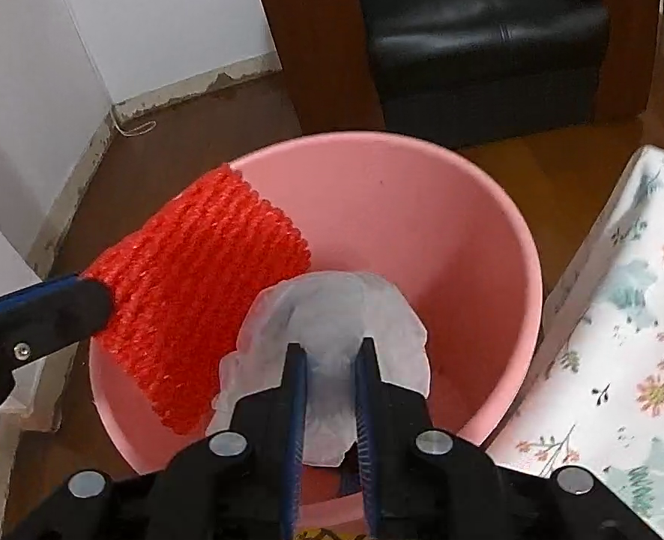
Input: Now determine: pixel (164,404) or pixel (370,259), which is farther from the camera?
Output: pixel (370,259)
Input: which one is more distant pixel (533,119) or pixel (577,473)
Output: pixel (533,119)
Input: Looking at this photo, is pixel (431,166) farther from the camera than pixel (39,380)? Answer yes or no.
Output: no
Input: If I'm looking through this camera, how far away is pixel (171,83)?
Output: 1.623 metres
